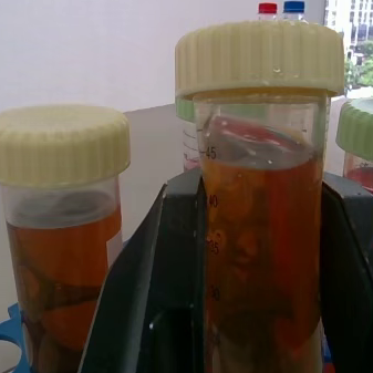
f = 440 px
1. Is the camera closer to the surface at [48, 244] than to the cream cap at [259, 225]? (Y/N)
N
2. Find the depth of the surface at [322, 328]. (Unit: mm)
87
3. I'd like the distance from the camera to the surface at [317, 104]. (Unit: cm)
8.1
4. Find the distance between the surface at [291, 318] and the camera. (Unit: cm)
8.4
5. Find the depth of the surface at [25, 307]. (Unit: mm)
138
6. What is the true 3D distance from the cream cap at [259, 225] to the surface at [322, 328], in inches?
1.0
